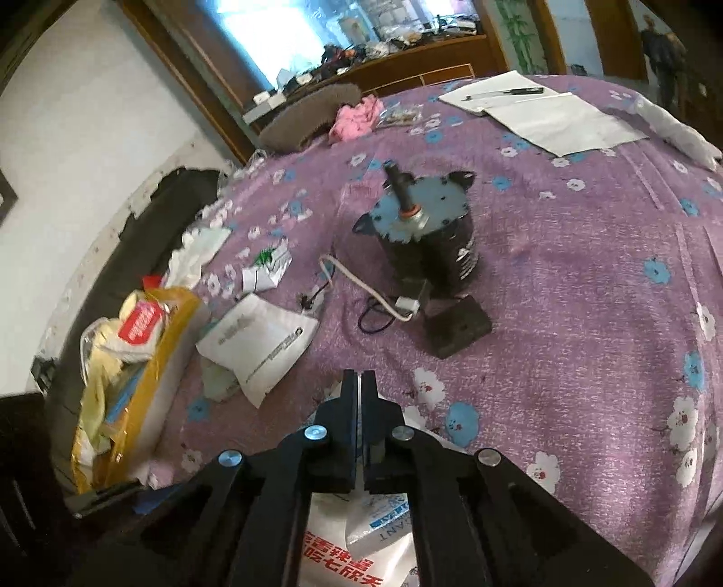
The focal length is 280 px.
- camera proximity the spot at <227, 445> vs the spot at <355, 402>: the spot at <355, 402>
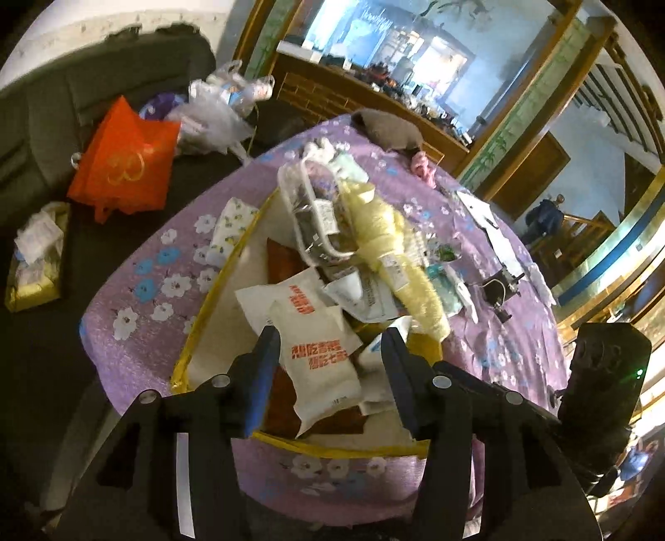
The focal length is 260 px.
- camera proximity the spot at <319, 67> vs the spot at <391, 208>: the spot at <391, 208>
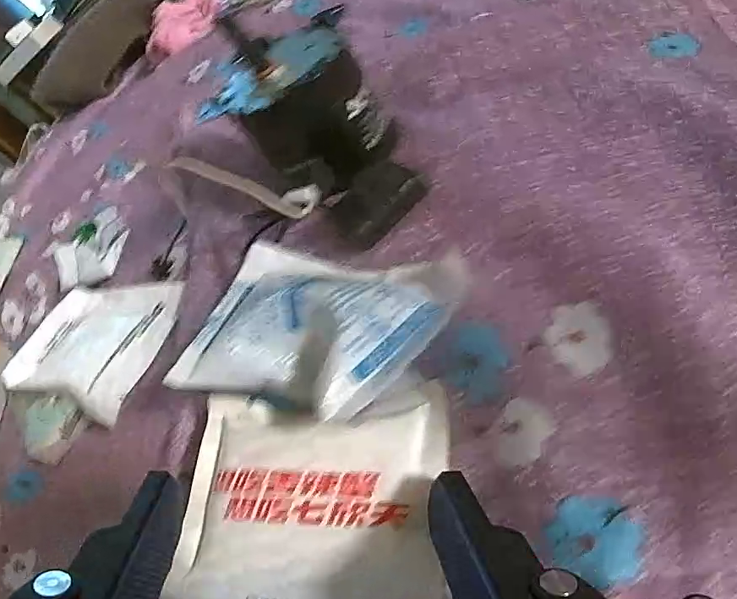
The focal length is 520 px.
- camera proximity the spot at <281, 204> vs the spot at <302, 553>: the spot at <302, 553>
